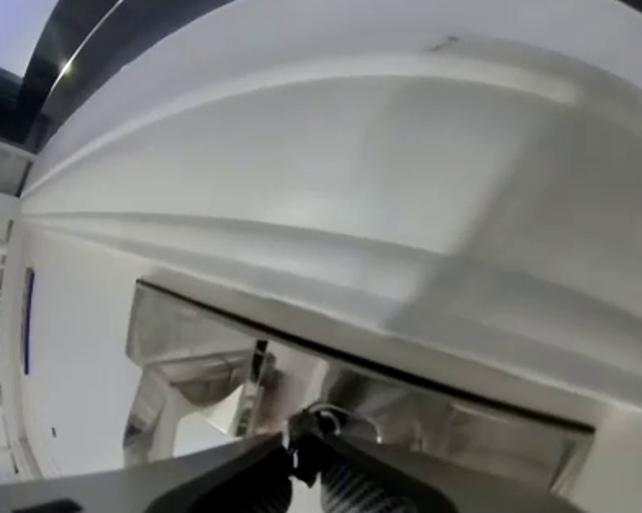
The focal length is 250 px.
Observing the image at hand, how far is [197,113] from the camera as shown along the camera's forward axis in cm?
12.2

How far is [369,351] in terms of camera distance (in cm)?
11.1

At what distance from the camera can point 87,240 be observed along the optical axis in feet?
0.637

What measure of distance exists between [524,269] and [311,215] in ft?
0.255

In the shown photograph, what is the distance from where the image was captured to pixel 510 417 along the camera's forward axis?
0.077 meters

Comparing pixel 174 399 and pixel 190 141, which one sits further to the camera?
pixel 190 141

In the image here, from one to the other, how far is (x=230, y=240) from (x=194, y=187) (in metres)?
0.039

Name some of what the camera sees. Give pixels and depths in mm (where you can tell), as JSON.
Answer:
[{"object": "thin wire ring", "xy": [326, 420]}, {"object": "key", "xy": [303, 463], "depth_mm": 85}]

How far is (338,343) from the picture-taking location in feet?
0.385

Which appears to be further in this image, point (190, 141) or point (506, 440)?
point (190, 141)

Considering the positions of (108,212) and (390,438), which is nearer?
(390,438)

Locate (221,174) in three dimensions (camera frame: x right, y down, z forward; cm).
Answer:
(-4.7, -4.1, 11.6)

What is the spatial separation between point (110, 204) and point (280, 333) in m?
0.179

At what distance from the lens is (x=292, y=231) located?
102 millimetres

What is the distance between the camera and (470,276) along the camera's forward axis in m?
0.076

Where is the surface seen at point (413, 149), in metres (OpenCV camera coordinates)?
(0.031, -0.037, 0.082)

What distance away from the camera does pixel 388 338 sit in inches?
4.28

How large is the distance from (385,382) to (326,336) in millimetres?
38
